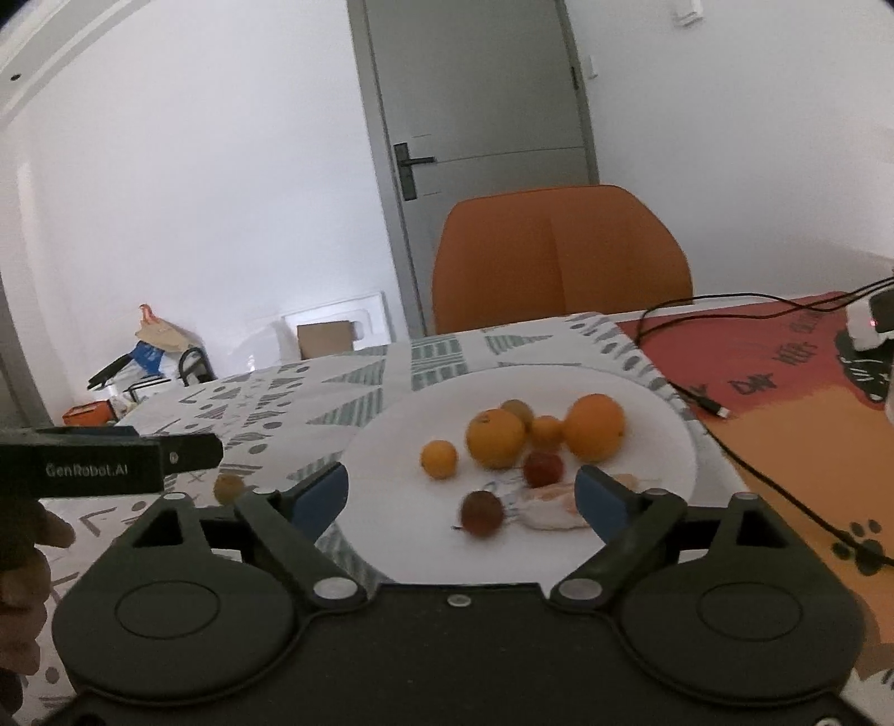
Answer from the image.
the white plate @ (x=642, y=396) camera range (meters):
0.246
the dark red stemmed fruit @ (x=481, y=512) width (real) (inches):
1.0
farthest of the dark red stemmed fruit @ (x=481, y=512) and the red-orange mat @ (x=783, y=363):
red-orange mat
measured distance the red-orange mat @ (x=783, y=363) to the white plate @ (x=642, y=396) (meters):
0.215
